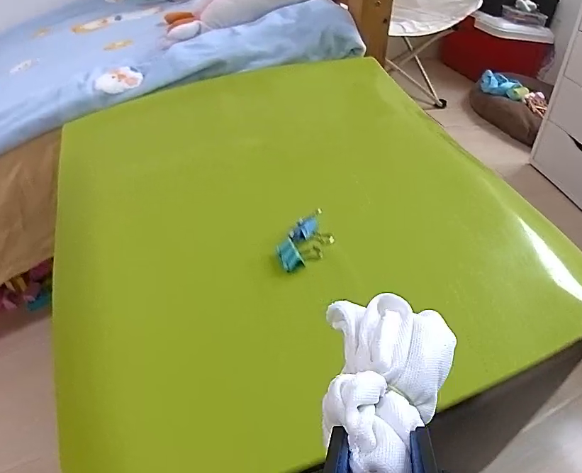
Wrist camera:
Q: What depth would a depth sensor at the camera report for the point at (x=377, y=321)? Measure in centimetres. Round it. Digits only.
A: 14
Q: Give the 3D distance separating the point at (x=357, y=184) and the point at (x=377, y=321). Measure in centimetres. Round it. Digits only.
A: 30
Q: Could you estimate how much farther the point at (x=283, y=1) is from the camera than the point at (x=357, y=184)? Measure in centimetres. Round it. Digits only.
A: 31
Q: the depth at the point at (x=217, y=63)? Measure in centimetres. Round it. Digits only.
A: 65
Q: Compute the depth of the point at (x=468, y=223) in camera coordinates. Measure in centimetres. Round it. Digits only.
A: 38
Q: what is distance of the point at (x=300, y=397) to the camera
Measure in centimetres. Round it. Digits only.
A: 25
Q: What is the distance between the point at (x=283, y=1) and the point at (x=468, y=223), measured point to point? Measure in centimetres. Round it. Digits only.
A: 58
